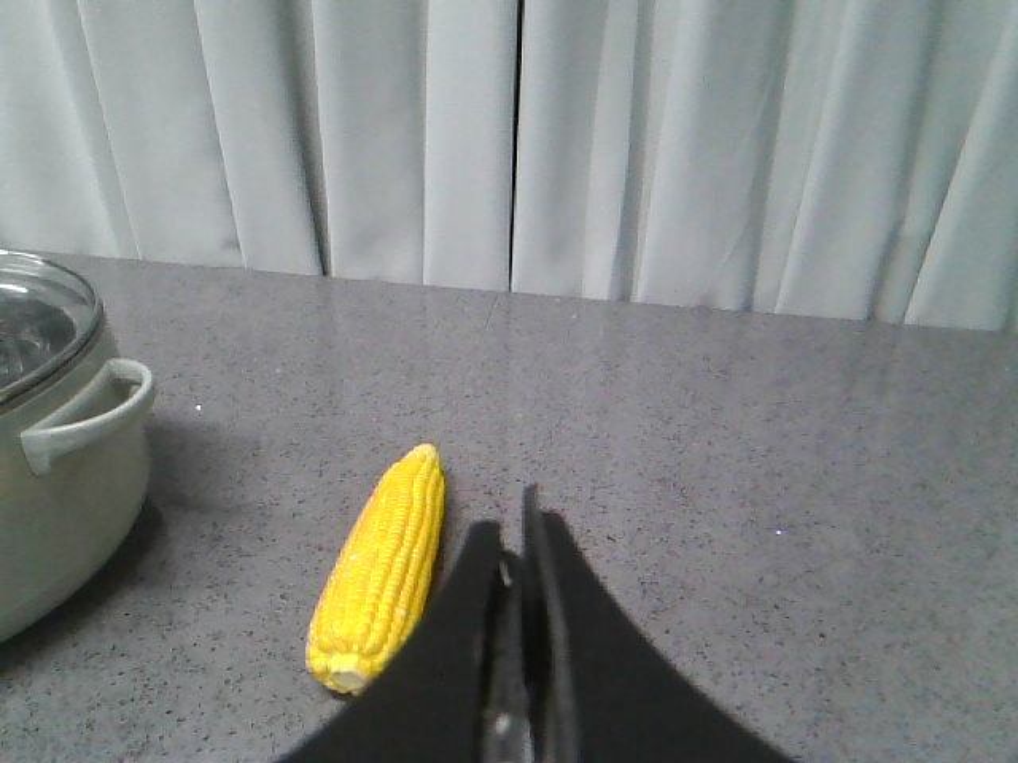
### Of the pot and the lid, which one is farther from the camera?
The lid, it's more distant.

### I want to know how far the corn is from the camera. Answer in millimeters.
Maybe 373 millimeters.

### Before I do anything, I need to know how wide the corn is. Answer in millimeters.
Somewhere near 50 millimeters.

